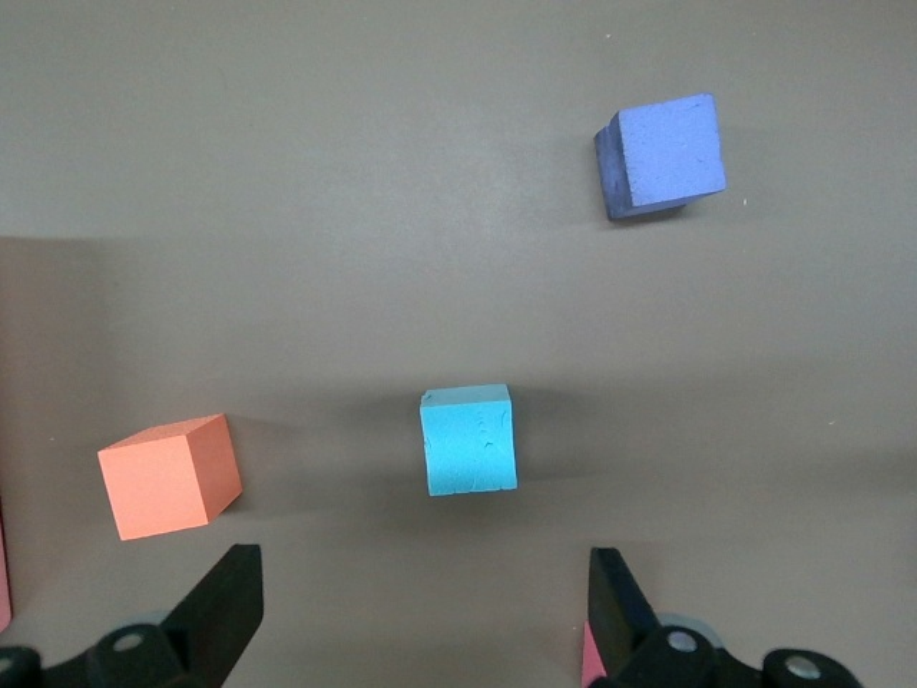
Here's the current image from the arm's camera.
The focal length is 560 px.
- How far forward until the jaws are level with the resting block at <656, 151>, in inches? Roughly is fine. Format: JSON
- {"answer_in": 7}
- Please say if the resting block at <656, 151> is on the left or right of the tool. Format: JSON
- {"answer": "right"}
